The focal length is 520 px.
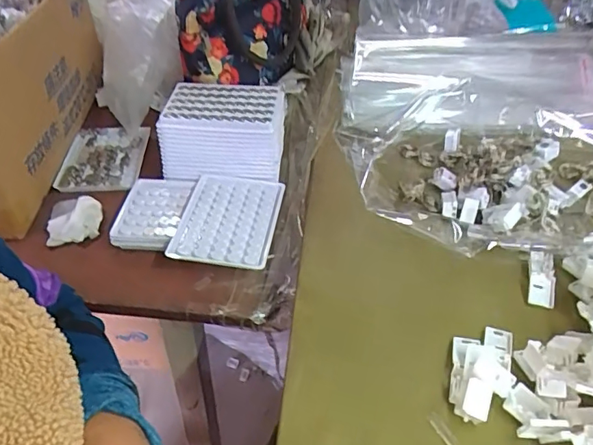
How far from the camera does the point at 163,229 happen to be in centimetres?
51.4

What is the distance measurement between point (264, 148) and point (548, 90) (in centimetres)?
39.4

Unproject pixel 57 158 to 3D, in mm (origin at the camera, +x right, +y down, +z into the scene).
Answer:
(-274, -74, 593)

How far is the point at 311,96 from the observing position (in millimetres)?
735

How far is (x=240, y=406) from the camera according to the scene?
1155 mm

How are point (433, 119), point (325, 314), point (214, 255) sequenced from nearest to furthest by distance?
point (325, 314) < point (214, 255) < point (433, 119)

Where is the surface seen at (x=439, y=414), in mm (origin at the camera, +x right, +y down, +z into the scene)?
(96, 129, 346)

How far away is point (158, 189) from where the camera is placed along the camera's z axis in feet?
1.845

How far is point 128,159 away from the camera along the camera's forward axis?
24.64 inches

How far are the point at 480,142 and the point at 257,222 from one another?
0.260m

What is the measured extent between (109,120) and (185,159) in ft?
0.648

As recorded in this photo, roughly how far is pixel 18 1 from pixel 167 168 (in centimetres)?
26.8

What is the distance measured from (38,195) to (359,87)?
41.5cm

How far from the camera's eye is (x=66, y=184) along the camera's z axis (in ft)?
1.928

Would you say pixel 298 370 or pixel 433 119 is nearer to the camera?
pixel 298 370

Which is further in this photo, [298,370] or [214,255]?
[214,255]

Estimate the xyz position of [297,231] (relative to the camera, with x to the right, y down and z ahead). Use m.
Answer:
(0.001, 0.009, 0.532)

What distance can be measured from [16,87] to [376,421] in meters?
0.452

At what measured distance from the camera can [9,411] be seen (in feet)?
0.793

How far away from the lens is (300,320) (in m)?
0.406

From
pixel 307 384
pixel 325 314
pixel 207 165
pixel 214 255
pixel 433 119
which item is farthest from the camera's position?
pixel 433 119

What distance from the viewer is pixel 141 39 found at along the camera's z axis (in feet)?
2.052

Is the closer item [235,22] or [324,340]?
[324,340]
